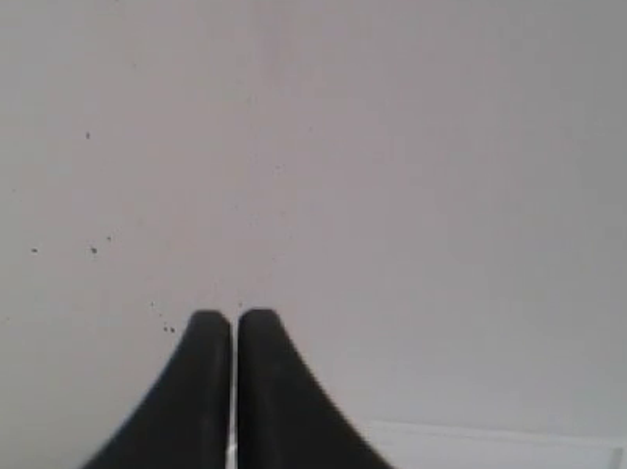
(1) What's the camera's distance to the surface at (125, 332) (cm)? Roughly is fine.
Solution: The depth is 81 centimeters.
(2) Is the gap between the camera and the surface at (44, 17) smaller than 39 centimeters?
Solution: no
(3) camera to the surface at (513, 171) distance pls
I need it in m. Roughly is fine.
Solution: 0.67 meters or so.
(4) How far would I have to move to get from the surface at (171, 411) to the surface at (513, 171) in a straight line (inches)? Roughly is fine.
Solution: About 24 inches.
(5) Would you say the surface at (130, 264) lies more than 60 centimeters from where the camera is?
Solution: yes
